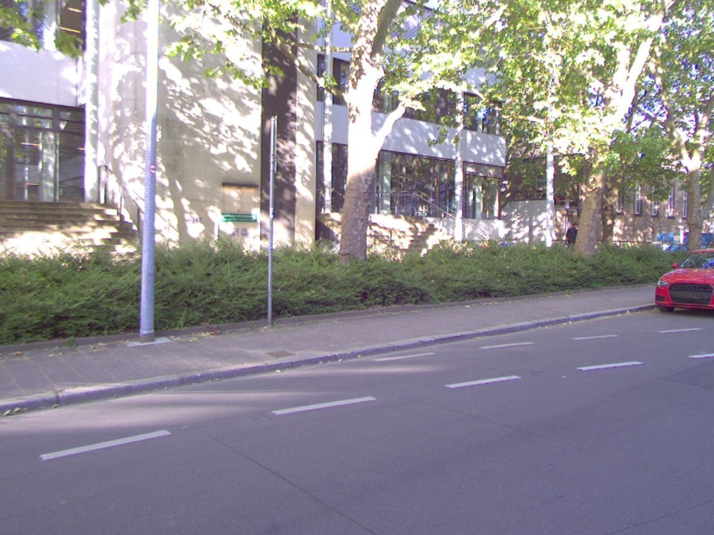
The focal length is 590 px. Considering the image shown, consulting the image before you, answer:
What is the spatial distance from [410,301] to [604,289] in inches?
283

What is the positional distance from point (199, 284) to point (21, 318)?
8.38 ft

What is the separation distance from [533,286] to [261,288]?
7.45 meters

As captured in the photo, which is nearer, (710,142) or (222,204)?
(222,204)

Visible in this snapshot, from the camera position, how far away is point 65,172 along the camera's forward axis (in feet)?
69.3

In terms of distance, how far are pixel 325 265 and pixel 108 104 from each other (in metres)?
9.61

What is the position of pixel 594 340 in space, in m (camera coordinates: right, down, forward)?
(3.60, 1.06, 9.03)

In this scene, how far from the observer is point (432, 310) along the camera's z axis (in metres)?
11.4

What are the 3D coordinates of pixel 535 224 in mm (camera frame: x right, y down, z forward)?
(13168, -3037, 43461)

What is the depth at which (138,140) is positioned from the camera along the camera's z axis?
16.3 m

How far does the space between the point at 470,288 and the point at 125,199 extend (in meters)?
9.93

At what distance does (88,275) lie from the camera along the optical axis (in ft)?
27.4

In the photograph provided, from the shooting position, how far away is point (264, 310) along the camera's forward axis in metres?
9.51

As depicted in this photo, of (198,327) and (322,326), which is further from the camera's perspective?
(322,326)

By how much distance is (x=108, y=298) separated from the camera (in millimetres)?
8096

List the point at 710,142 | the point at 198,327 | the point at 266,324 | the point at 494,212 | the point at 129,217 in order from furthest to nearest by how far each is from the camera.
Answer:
the point at 494,212, the point at 710,142, the point at 129,217, the point at 266,324, the point at 198,327

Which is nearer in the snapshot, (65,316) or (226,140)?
(65,316)

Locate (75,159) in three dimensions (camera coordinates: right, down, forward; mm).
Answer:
(-10333, -3828, 21244)

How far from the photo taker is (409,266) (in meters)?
13.7

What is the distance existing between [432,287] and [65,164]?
610 inches

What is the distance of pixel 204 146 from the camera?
674 inches

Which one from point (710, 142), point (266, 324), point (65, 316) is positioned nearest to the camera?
point (65, 316)

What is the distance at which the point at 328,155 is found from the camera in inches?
837
